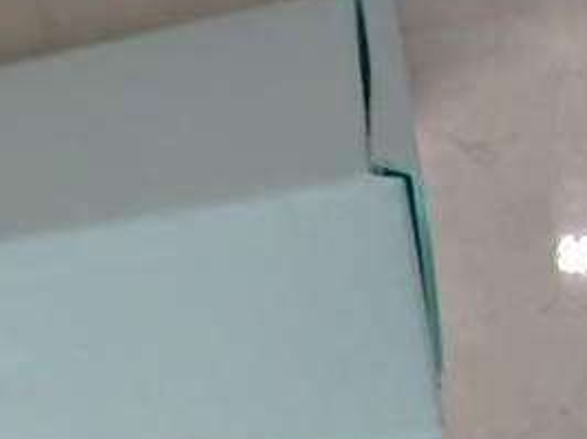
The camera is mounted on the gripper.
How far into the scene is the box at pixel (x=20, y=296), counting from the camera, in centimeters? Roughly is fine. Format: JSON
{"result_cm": 14}
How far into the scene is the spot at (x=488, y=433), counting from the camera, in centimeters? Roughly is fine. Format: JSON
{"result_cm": 27}
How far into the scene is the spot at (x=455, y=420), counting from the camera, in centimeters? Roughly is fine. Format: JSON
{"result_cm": 27}
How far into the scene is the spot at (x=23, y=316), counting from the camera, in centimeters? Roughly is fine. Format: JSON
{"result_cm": 14}
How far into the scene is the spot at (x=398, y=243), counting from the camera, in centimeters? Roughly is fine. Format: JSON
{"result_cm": 13}
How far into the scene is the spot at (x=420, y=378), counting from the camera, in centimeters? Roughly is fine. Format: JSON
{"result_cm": 13}
